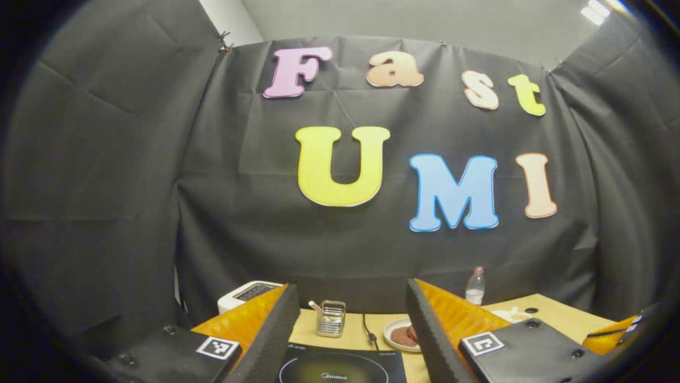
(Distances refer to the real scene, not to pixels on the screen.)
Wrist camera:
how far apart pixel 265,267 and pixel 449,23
~283.1 centimetres
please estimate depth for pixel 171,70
~68.8 centimetres
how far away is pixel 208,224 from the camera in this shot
~80.4 centimetres
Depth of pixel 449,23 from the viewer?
~163.7 centimetres
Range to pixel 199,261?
~77.9 centimetres
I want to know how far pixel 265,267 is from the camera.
~79.0 centimetres
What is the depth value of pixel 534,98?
~84.5 centimetres
